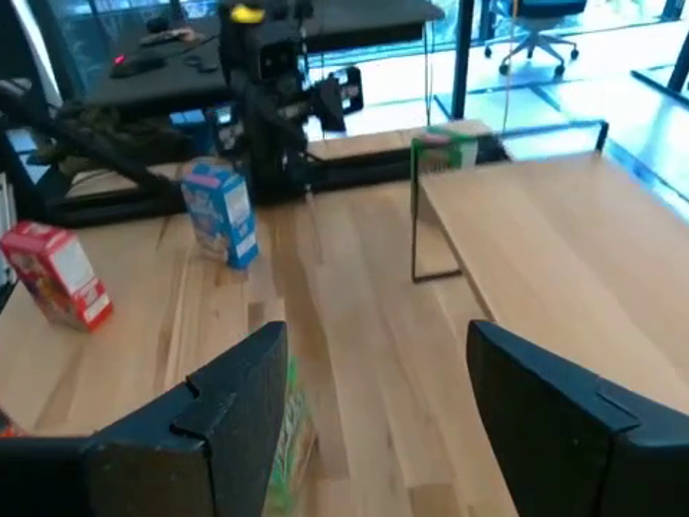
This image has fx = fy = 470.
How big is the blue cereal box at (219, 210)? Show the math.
Real span ≈ 13.4 cm
Endpoints: (208, 164), (233, 266)
Span in the image = √((233 − 208)² + (266 − 164)²) = 105 px
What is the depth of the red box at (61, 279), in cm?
52.2
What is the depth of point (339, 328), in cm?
52.7
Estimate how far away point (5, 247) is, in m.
0.496
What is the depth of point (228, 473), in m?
0.067
